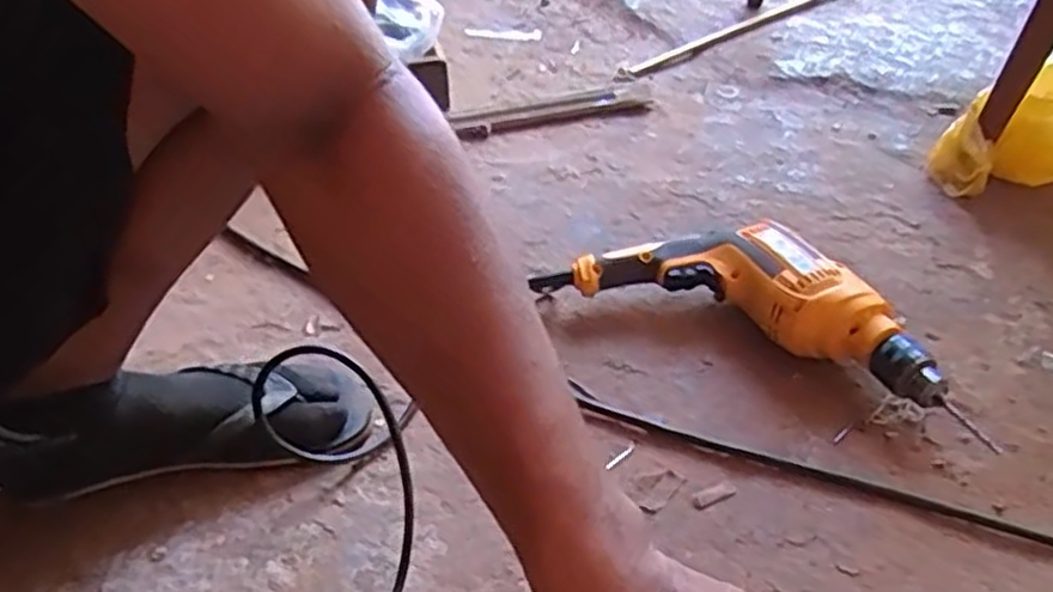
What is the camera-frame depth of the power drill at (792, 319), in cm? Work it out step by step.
Edges: (529, 286), (1001, 450)
Physical size across the view ≈ 43.6 cm
Size in the image = sqrt((1001 - 529)^2 + (450 - 286)^2) = 500 px
Focal length ≈ 830 px
Depth = focal length * physical size / size in the image = 830 * 43.6 / 500 = 72.4 cm
